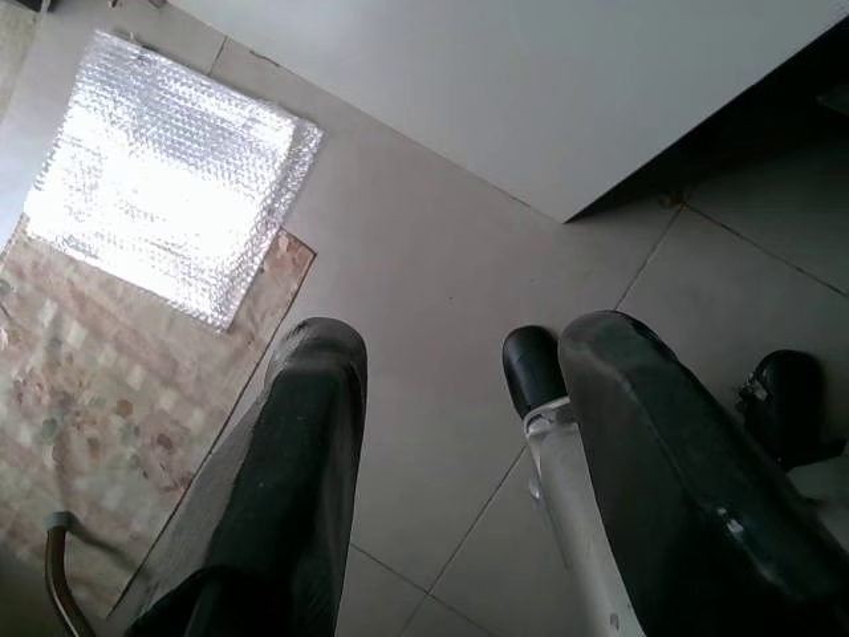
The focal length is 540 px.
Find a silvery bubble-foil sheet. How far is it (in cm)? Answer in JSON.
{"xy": [173, 185], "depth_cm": 69.8}
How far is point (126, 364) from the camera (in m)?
0.743
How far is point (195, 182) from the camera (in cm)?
69.4
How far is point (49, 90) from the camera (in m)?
0.716
